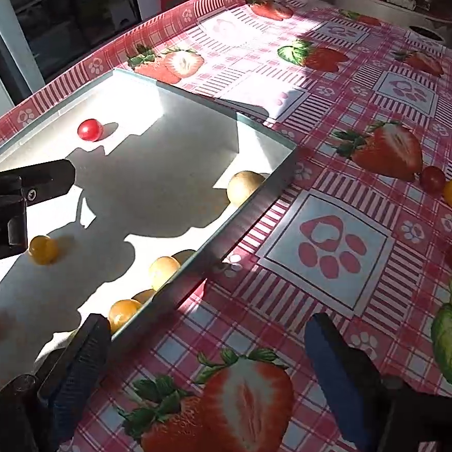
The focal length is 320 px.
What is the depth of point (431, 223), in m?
0.188
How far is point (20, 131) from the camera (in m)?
0.236
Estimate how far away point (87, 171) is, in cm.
24.1
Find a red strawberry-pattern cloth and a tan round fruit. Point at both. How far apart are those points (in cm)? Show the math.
Red strawberry-pattern cloth: at (350, 243), depth ~ 18.9 cm
Tan round fruit: at (244, 183), depth ~ 19.5 cm
Gap across the image ~ 7.8 cm
Depth gap = 19.5 - 18.9 = 0.6 cm
Total distance = sqrt(gap across the image**2 + depth gap**2) = sqrt(7.8**2 + 0.6**2) = 7.8 cm
